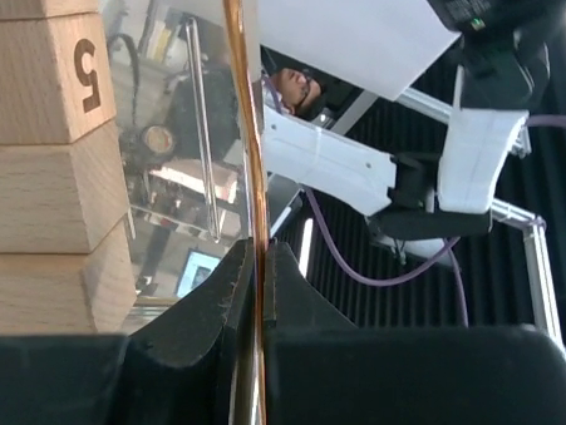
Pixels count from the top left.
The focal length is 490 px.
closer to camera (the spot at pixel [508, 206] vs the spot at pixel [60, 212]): the spot at pixel [60, 212]
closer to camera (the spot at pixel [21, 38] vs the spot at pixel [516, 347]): the spot at pixel [516, 347]
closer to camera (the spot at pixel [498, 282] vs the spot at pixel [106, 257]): the spot at pixel [106, 257]
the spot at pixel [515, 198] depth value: 2675 millimetres
